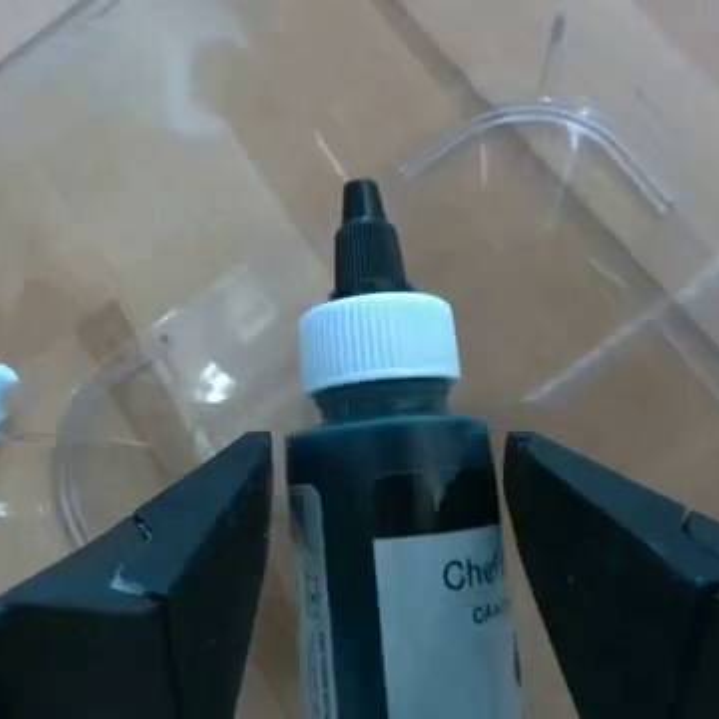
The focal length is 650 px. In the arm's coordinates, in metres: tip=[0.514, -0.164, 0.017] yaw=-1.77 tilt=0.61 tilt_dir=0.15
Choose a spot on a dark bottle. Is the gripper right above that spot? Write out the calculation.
Dark bottle: pixel (408, 642)
Where the gripper would land: (404, 469)
Error right in the image ≈ 0.003 m
Error up in the image ≈ -0.023 m
Image right, in the arm's axes = (cos(yaw), sin(yaw)) = (cos(-1.77), sin(-1.77)) = (-0.198, -0.980)
Image up, in the arm's axes = (-sin(yaw), cos(yaw)) = (0.980, -0.198)
Move = error right · image right + error up · image up = 0.003 · (-0.198, -0.980) + (-0.023) · (0.980, -0.198) = (-0.023, 0.002) m
New position = tip + move = (0.514, -0.164) + (-0.023, 0.002) = (0.491, -0.162) m
Distance to move = √((-0.023)² + 0.002²) = 0.023 m
Lined up (within 0.02 m)? 0.023 ≥ 0.02, so no
